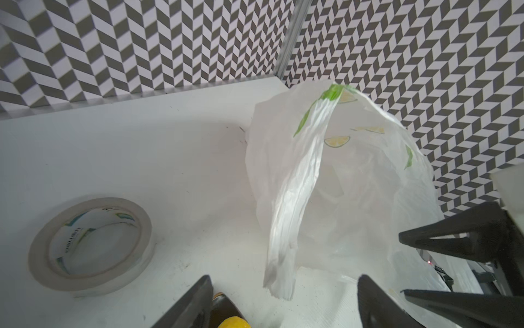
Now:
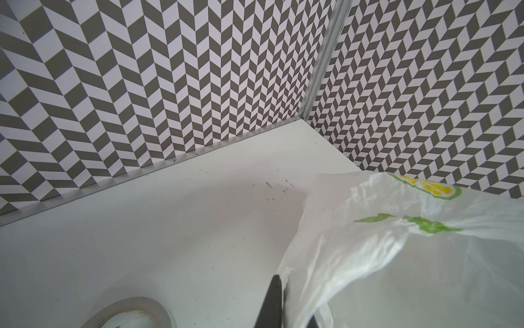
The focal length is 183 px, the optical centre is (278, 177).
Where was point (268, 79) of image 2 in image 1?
[247, 24]
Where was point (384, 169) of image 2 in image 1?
hidden
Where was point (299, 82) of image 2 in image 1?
[276, 36]
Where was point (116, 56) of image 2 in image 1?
out of view
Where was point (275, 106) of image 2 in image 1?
[252, 58]
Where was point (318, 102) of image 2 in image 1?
[294, 63]
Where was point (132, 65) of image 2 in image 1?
out of view
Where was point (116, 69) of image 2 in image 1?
out of view
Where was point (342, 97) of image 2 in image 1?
[316, 59]
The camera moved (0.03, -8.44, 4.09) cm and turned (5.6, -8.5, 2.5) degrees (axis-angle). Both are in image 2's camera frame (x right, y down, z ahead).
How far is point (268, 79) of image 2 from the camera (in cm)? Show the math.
Same point in image 1: (247, 24)
Lens distortion: small, but non-square pixels can throw off triangulation
Depth ≈ 49.4 cm
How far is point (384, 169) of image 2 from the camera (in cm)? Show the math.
Same point in image 1: hidden, so can't triangulate
Depth ≈ 61.6 cm
